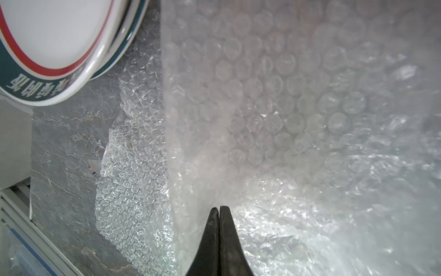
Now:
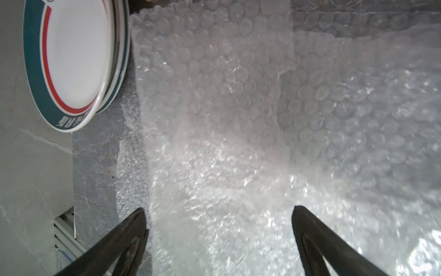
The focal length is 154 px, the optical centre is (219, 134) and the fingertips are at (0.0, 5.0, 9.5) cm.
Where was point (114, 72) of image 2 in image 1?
[119, 31]
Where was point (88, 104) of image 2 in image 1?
[67, 67]
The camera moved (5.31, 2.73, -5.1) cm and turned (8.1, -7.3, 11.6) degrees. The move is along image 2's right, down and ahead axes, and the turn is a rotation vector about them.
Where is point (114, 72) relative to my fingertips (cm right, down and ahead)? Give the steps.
Same point in image 1: (119, 31)
Lens distortion: small
Corrected for the turn = (119, 31) rotated by (-8.1, 7.3, -11.6) degrees = (137, 83)
Shift in x = 137 - 114 = 23 px
Pixels from centre = 137 - 219 = -82 px
Depth = (focal length * move right - pixels from centre * move ahead) / shift = (154 * 5.31 - (-82) * (-5.1)) / 23 = (817.74 - 418.2) / 23 = 399.54 / 23 = 17.4 cm
Right of the camera: about -11.9 cm
Down from the camera: about -6.5 cm
From the fingertips = (right, down, depth) - fingertips = (-11.9, -6.5, 17.4) - (0.0, 5.0, 9.5) = (-11.9, -11.5, 7.9) cm
Would closing now pinch that exact spot? no
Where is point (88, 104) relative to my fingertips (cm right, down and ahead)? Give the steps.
Same point in image 1: (67, 67)
Lens distortion: small
Corrected for the turn = (67, 67) rotated by (-8.1, 7.3, -11.6) degrees = (99, 122)
Shift in y = 122 - 104 = 18 px
Pixels from centre = 122 - 134 = -12 px
Depth = (focal length * move down - pixels from centre * move ahead) / shift = (154 * 2.73 - (-12) * (-5.1)) / 18 = (420.42 - 61.2) / 18 = 359.22 / 18 = 20.0 cm
Right of the camera: about -17.1 cm
Down from the camera: about -3.6 cm
From the fingertips = (right, down, depth) - fingertips = (-17.1, -3.6, 20.0) - (0.0, 5.0, 9.5) = (-17.1, -8.6, 10.5) cm
Would closing now pinch that exact spot? no
